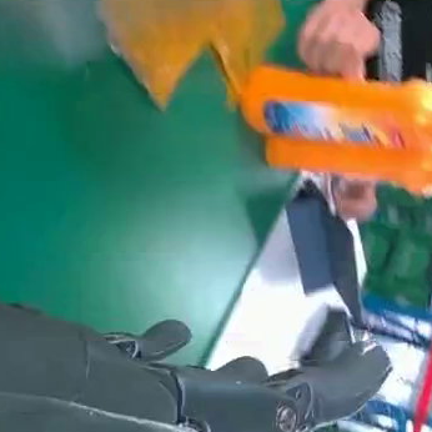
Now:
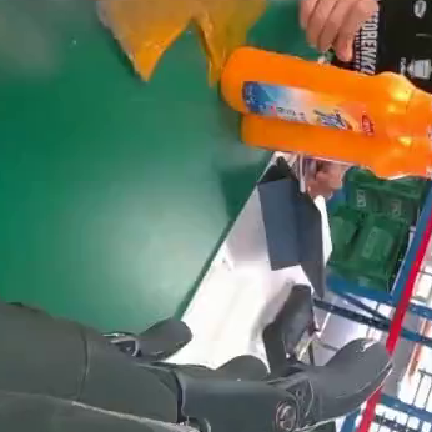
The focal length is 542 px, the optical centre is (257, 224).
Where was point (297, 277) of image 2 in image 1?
[332, 300]
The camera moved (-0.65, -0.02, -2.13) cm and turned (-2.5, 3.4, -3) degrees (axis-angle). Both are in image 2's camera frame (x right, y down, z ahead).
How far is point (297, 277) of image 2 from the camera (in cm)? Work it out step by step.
In image 1: (332, 300)
Lens distortion: small
With the camera's turn undone = (332, 300) rotated by (2.5, -3.4, 3) degrees = (296, 279)
Disparity in y = 279 - 277 = 2 px, too small to triangulate
Depth ≈ 124.4 cm
